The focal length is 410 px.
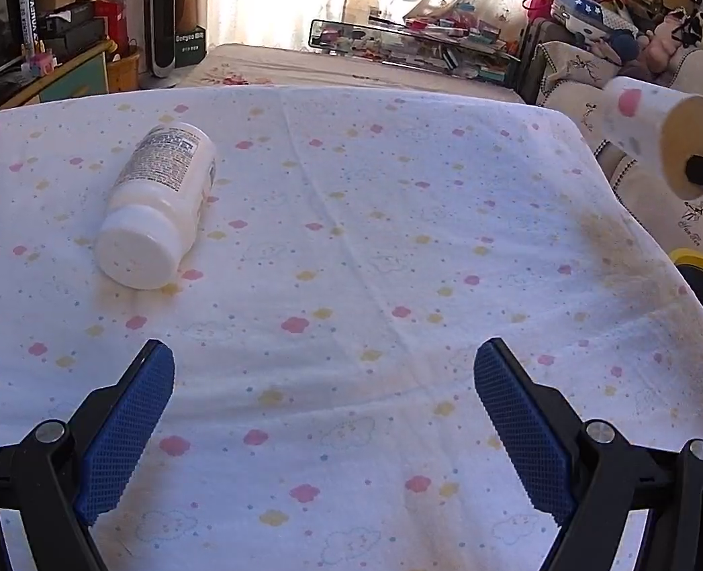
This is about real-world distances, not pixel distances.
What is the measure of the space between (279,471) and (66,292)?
126 mm

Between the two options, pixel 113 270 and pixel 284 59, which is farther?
pixel 284 59

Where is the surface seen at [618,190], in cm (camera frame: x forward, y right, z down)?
(123.4, 96.6, -30.6)

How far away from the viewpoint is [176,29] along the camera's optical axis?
1971 millimetres

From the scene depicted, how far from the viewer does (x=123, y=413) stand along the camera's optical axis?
0.079 metres

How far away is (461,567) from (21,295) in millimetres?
221

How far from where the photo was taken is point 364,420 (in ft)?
0.501

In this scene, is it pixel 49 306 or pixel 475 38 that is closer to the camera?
pixel 49 306

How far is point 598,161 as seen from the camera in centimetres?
135.8

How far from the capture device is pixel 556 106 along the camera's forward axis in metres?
1.662

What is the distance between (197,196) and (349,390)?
108mm

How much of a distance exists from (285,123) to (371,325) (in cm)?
16.6

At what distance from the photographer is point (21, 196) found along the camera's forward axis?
7.62 inches

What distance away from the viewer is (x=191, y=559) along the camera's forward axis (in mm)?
105

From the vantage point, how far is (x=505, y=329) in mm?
194

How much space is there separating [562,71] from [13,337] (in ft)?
7.286

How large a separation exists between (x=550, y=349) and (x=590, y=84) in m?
2.069

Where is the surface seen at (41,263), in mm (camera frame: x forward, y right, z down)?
(167, -156, -7)

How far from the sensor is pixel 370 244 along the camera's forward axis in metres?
0.219

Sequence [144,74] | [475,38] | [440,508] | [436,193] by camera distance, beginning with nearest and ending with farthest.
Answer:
[440,508], [436,193], [144,74], [475,38]

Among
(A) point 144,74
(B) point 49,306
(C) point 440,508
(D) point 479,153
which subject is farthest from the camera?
(A) point 144,74

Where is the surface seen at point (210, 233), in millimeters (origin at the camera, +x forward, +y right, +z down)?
(204, -73, -26)

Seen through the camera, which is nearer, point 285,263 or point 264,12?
point 285,263
